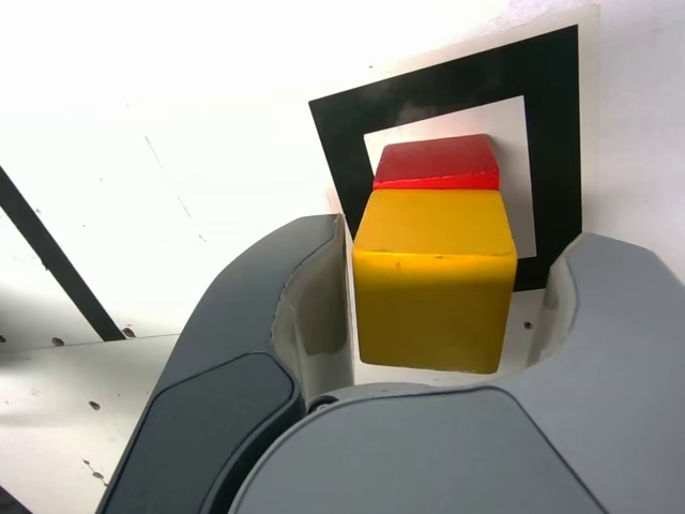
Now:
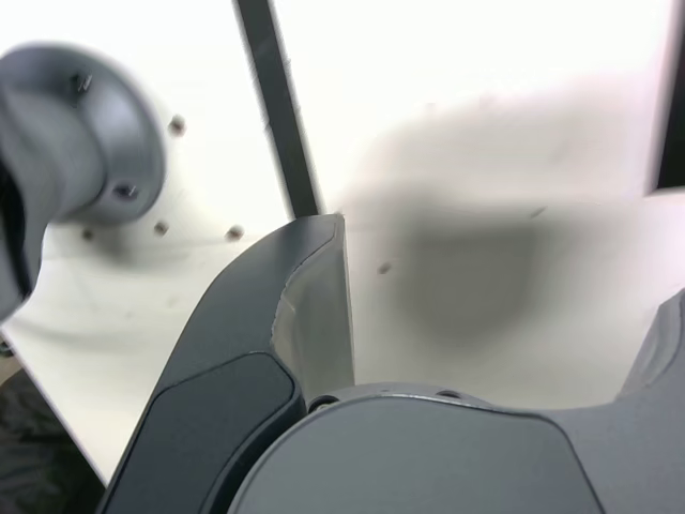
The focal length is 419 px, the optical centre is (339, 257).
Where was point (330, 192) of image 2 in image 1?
[114, 310]
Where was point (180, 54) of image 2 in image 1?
out of view
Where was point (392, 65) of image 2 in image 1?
[116, 213]
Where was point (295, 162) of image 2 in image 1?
[78, 288]
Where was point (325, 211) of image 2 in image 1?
[118, 324]
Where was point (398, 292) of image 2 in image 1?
hidden
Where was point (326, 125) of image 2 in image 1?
[88, 260]
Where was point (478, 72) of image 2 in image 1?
[186, 216]
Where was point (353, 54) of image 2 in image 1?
[82, 205]
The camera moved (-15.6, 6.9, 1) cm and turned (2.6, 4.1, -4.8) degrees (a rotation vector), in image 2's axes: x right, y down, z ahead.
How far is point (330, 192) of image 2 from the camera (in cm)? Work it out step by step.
Match in image 1: (114, 310)
Lens distortion: small
Corrected for the turn = (114, 310) rotated by (-2.6, -4.1, 4.8) degrees = (68, 311)
Disparity in x = 68 - 330 = -262 px
Pixels from centre = 68 - 339 = -271 px
Depth = (focal length * move right - pixels from centre * move ahead) / disparity = (419 * (-15.6) - (-271) * 1) / (-262) = (-6536.4 - (-271)) / (-262) = -6265.4 / (-262) = 23.9 cm
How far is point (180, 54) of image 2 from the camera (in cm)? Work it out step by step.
Match in image 1: out of view, so can't triangulate
Depth by eye ≈ 21.5 cm
